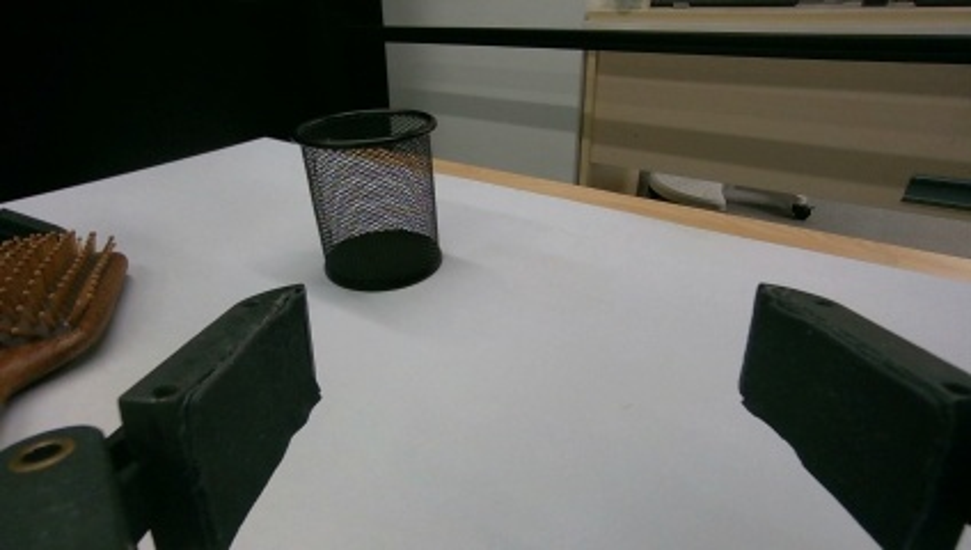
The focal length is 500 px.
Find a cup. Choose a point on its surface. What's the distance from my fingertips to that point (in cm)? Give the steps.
Where the fingertips would meet: pixel (523, 303), depth ≈ 11.2 cm
Cup: pixel (369, 200), depth ≈ 29.8 cm
Ahead = object depth - fingertip depth = 29.8 - 11.2 = 18.6 cm
Right of the fingertips ≈ -7.7 cm
Down from the fingertips ≈ -5.1 cm
Distance = √(ahead² + right² + down²) = √(18.6² + (-7.7)² + (-5.1)²) = 20.8 cm
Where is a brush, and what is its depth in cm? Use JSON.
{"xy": [53, 299], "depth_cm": 26.7}
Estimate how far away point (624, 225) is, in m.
0.406
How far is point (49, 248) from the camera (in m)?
0.298
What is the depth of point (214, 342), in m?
0.072
